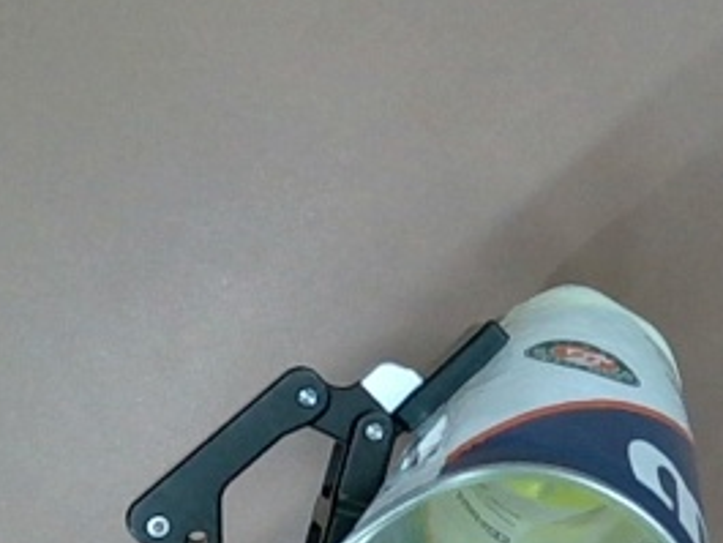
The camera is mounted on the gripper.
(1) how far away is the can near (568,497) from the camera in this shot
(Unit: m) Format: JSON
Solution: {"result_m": 0.188}
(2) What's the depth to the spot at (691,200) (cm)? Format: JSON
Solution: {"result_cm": 37.3}
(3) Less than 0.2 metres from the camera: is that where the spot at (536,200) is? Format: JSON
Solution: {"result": false}
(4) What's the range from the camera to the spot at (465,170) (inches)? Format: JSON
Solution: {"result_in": 15.5}
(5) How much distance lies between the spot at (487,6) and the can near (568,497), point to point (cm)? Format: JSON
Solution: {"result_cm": 23.3}
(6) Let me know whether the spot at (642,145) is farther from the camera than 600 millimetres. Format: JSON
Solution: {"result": false}
